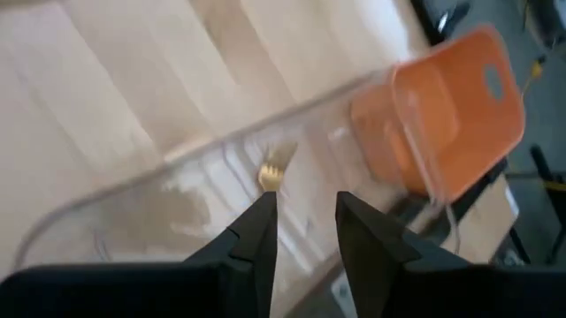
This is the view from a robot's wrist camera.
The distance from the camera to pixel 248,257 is 6.1 cm.
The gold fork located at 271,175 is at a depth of 28.0 cm.
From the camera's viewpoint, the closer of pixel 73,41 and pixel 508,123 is pixel 73,41.
